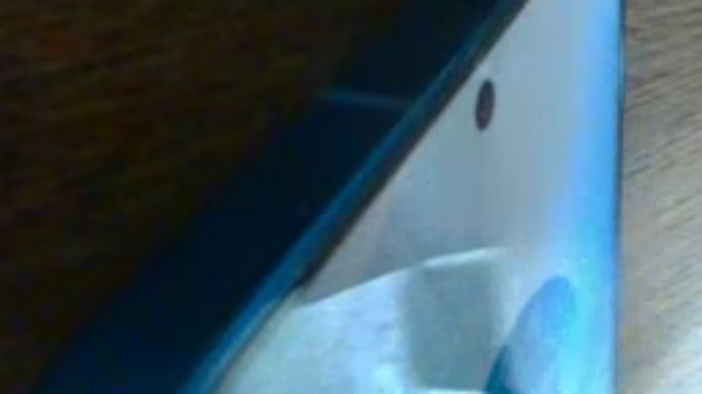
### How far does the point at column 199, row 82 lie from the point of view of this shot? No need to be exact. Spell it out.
seven centimetres

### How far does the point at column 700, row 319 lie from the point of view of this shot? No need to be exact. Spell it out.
fifteen centimetres

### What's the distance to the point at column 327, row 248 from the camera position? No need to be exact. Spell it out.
seven centimetres

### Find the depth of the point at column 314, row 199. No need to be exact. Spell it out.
seven centimetres

